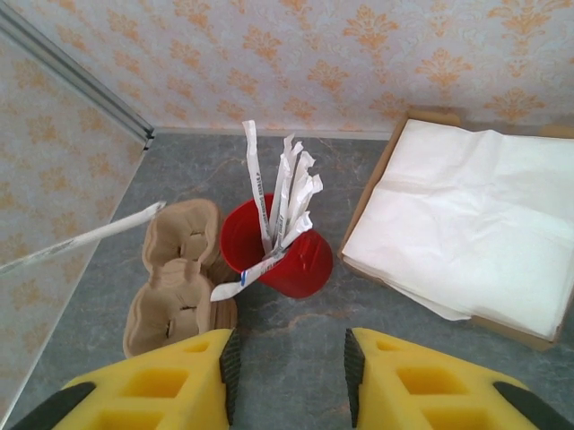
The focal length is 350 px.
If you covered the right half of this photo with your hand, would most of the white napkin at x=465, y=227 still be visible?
no
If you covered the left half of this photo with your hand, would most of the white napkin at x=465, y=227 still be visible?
yes
